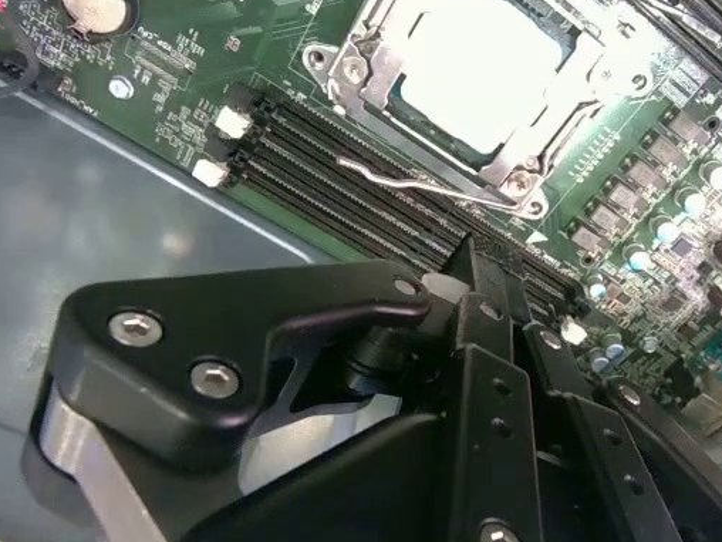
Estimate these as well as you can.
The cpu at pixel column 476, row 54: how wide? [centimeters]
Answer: 4.7
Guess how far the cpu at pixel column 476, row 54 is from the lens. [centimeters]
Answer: 18.2
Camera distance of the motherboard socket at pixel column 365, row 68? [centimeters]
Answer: 18.7
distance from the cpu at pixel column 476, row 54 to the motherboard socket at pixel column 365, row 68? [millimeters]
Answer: 37
